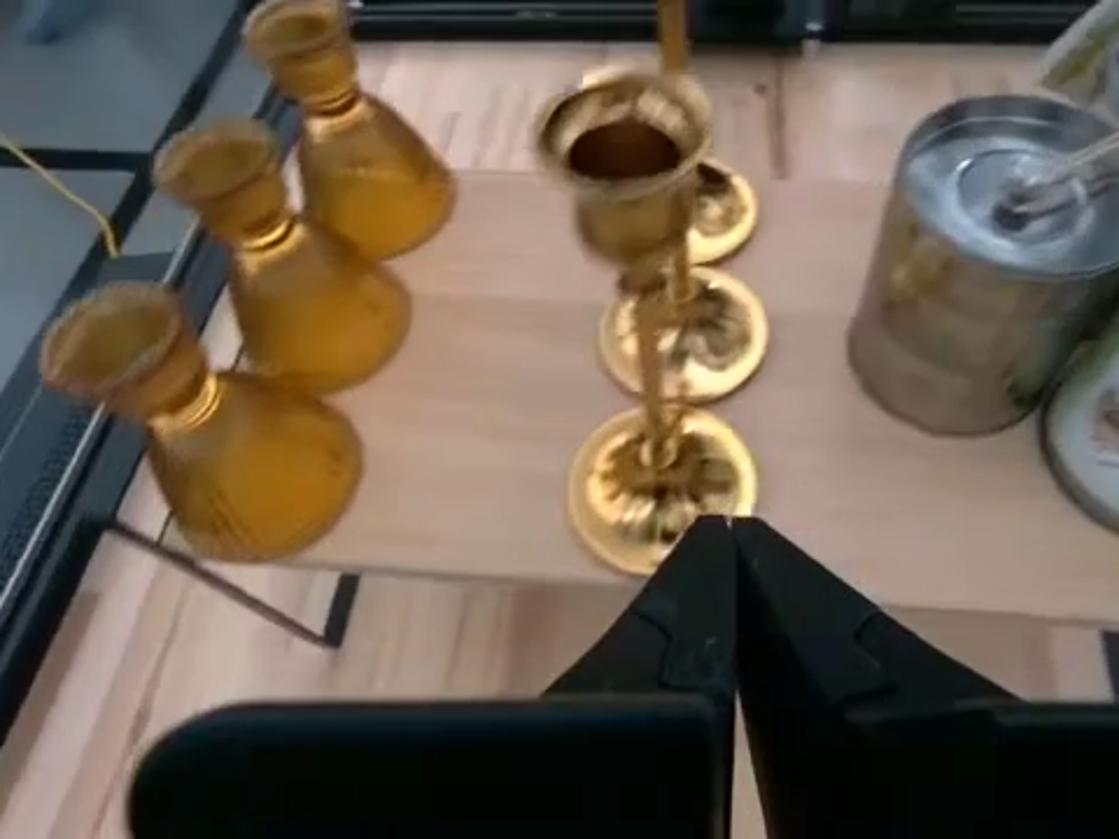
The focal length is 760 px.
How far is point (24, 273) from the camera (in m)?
1.677
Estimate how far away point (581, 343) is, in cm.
30.7
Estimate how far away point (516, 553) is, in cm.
26.4
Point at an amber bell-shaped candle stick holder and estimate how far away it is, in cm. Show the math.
Position in the image: (255, 446)
Edges: (84, 299), (320, 534)
Apparent span = √((320 - 84)² + (534 - 299)²) = 333 px
Real span ≈ 10.2 cm
Distance = focal length × real span / apparent span = 760 × 10.2 / 333 = 23.3 cm
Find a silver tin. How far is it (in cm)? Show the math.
Position in the image: (991, 278)
Edges: (891, 189), (1084, 325)
Apparent span = √((1084 - 891)² + (325 - 189)²) = 236 px
Real span ≈ 7.0 cm
Distance = focal length × real span / apparent span = 760 × 7.0 / 236 = 22.5 cm
